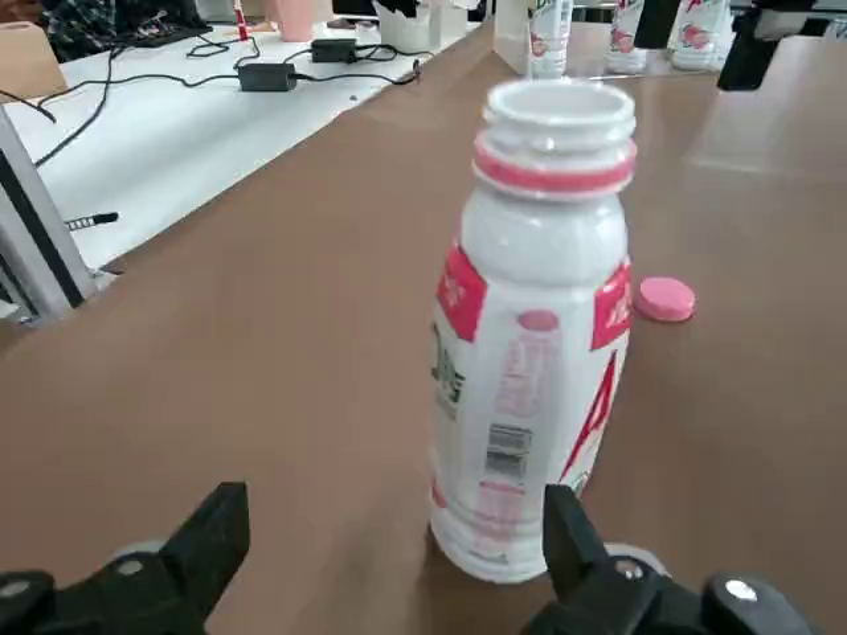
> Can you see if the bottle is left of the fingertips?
no
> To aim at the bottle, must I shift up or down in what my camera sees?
up
